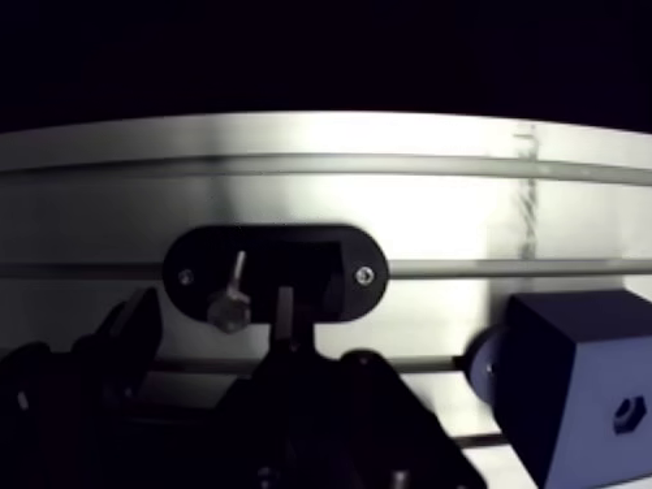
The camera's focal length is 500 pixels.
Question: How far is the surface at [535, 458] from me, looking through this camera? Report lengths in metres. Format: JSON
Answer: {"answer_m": 0.196}

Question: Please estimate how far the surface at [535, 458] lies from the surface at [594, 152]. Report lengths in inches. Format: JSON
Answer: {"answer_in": 6.0}

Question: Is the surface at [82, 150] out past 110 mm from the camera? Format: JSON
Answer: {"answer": true}

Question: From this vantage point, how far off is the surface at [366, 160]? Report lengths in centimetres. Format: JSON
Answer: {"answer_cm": 23.0}

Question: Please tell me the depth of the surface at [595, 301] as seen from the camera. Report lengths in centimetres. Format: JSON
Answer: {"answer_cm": 22.2}

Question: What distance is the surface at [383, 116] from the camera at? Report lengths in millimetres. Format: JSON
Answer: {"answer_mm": 222}

